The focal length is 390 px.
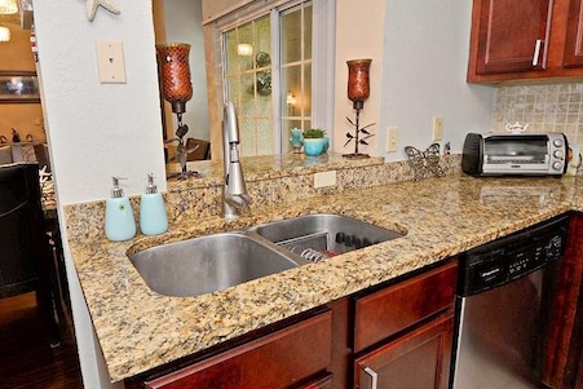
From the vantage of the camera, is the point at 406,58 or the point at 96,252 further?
the point at 406,58

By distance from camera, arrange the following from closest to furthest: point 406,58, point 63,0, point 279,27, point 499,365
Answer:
point 63,0 < point 499,365 < point 406,58 < point 279,27

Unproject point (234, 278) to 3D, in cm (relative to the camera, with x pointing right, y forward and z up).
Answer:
(-18, 119, -26)

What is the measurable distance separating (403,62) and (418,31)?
0.52ft

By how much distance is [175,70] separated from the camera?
117cm

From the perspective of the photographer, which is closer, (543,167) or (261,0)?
(543,167)

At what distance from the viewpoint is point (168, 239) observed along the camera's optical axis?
1115mm

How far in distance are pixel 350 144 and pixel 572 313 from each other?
1099 mm

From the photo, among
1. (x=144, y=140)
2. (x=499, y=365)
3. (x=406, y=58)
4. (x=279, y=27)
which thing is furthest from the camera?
(x=279, y=27)

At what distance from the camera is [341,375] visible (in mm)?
933

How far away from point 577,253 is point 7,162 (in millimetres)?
3939

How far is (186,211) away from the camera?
1.26m

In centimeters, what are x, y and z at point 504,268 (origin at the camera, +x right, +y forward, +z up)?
(66, 125, -23)

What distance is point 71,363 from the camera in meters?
1.97

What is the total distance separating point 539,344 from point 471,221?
70cm

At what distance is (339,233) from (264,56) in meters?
1.98

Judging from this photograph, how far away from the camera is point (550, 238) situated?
4.63 ft

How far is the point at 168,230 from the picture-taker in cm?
114

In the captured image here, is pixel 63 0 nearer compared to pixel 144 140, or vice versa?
pixel 63 0

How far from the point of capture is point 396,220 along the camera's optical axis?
1.26 meters

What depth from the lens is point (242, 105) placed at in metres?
3.37

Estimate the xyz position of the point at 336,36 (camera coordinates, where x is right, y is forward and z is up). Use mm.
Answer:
(214, 1910, 765)

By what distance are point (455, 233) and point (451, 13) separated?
48.6 inches
